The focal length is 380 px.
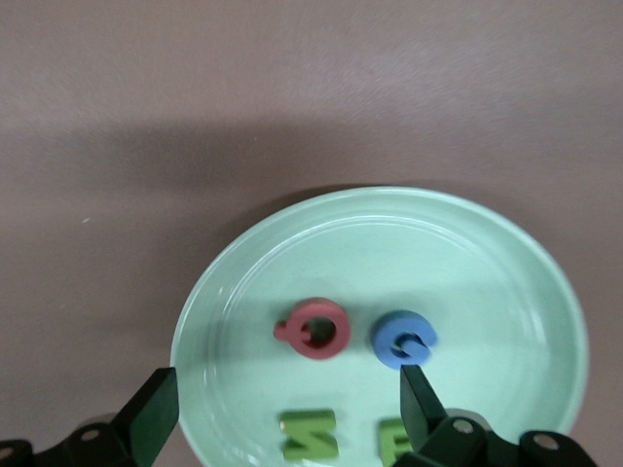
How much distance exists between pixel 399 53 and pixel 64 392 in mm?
256

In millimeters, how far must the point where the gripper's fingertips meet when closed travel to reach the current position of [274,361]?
40

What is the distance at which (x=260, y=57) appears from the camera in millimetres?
163

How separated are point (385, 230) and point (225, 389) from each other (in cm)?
12.0

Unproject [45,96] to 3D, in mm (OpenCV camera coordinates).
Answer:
(-122, -63, 170)

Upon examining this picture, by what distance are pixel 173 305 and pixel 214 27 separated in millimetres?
136

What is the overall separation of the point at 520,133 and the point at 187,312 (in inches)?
6.76

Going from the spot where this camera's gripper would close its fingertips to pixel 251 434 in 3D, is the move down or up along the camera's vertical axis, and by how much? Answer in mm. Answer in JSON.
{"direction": "down", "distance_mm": 53}

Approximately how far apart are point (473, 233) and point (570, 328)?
64 mm

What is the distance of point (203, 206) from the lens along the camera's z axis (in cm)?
18.3

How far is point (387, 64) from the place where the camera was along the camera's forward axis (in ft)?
0.53

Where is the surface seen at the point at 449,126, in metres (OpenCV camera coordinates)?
(0.061, -0.049, 0.170)

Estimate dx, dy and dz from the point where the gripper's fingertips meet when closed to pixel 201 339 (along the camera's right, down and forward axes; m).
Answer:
(-0.044, -0.009, 0.020)

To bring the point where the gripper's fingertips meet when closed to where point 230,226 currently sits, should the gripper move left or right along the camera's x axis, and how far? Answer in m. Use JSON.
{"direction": "left", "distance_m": 0.030}

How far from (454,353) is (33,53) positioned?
0.25 meters

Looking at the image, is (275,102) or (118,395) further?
(118,395)

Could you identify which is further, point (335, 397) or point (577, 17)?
point (335, 397)

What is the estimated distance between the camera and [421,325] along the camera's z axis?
0.19 metres

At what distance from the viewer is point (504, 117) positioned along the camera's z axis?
168 millimetres

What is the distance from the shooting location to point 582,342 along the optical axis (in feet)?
0.56

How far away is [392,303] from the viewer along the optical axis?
191 mm

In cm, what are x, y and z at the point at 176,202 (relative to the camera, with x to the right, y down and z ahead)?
(-6.7, -1.6, 18.3)

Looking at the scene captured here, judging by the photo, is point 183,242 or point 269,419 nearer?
point 183,242

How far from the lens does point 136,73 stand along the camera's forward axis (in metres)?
0.17

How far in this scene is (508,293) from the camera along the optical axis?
18.4 centimetres
